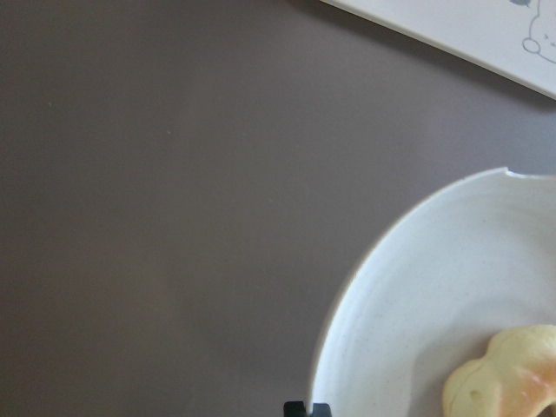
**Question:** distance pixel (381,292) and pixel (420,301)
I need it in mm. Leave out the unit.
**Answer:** 21

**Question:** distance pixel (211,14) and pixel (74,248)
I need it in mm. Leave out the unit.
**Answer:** 172

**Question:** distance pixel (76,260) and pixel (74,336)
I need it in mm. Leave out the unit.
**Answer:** 45

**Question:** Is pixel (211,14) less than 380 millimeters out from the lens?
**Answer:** Yes.

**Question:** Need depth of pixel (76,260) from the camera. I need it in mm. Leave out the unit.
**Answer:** 239

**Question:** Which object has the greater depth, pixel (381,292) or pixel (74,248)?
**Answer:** pixel (74,248)

